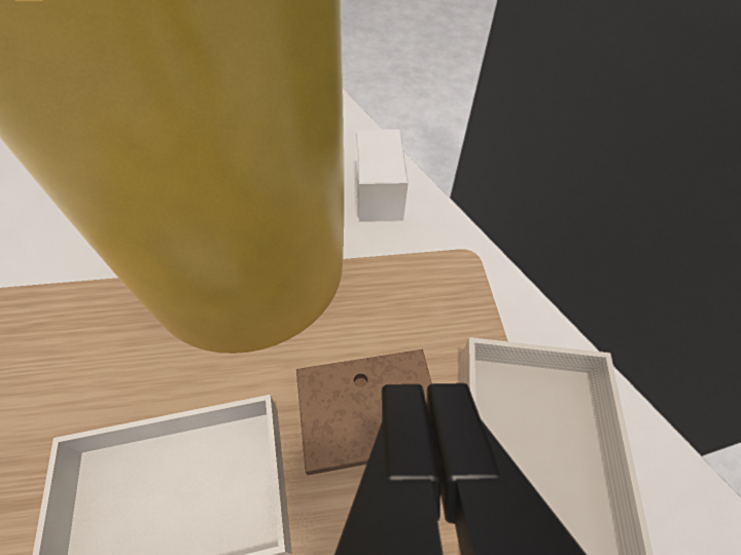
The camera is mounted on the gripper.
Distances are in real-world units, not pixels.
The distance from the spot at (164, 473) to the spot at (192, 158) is 139 millimetres.
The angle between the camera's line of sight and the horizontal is 56 degrees.
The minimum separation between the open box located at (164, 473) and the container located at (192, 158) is 31 millimetres.
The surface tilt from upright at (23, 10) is 0 degrees.
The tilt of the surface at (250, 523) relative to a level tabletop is 0 degrees.
